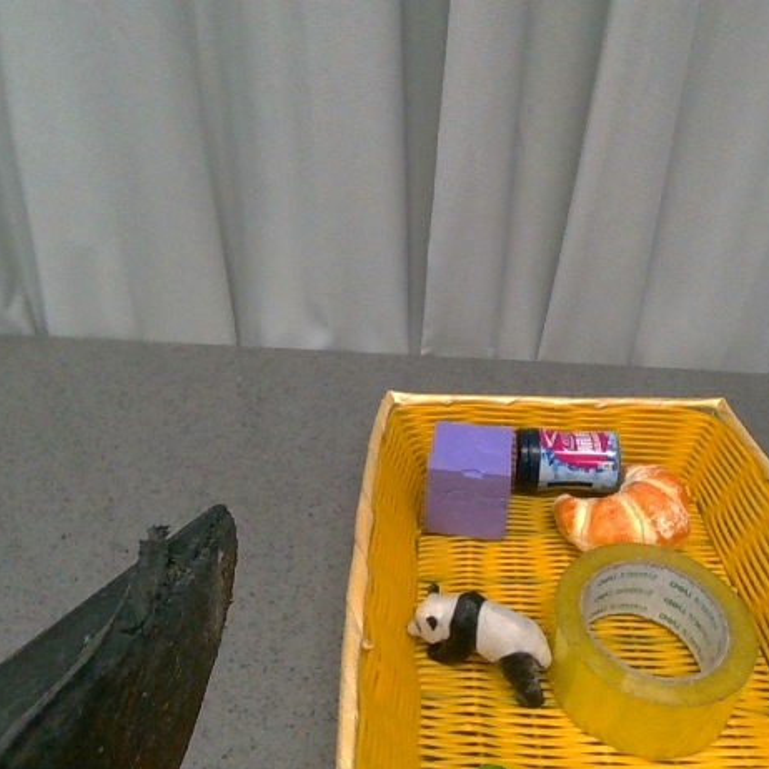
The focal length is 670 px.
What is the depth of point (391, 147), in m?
0.592
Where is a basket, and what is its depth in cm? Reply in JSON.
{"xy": [423, 723], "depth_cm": 35.7}
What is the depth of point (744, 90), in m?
0.569
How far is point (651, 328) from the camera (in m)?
0.700
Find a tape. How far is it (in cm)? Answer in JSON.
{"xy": [653, 716], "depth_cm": 32.9}
